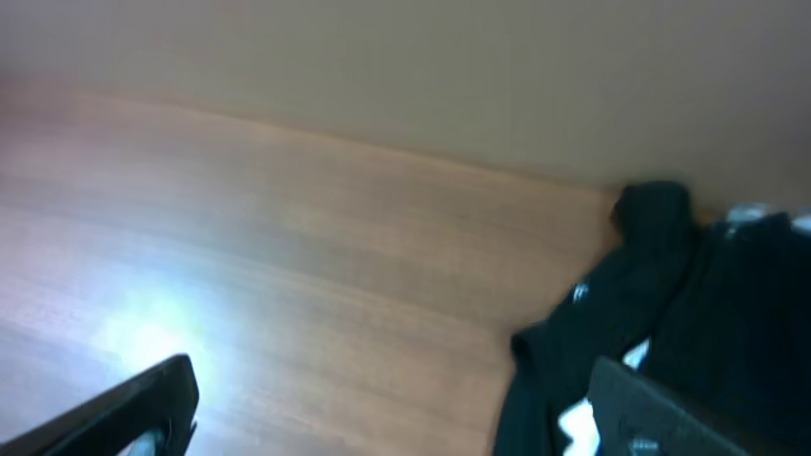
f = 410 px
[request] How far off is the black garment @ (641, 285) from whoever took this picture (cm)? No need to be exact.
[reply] 41
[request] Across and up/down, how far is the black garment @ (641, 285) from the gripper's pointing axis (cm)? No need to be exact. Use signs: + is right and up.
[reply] +24, -15
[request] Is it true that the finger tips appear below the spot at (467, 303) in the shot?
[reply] yes
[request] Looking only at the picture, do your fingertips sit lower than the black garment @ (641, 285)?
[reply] yes
